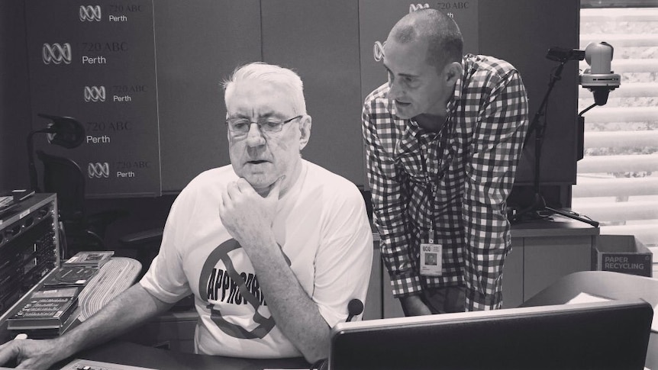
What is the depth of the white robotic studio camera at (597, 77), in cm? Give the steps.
Edge pixels: (600, 41), (600, 106)
Actual size parallel to the image plane: about 33.9 cm
Size in the image = 106 - 41 = 65 px
Focal length: about 630 px
Distance from the camera = focal length * actual size / size in the image = 630 * 33.9 / 65 = 328.6 cm
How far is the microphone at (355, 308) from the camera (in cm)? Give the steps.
Edge pixels: (354, 298), (354, 320)
Actual size parallel to the image plane: about 4.9 cm
Size in the image = 320 - 298 = 22 px
Distance from the camera = focal length * actual size / size in the image = 630 * 4.9 / 22 = 140.3 cm
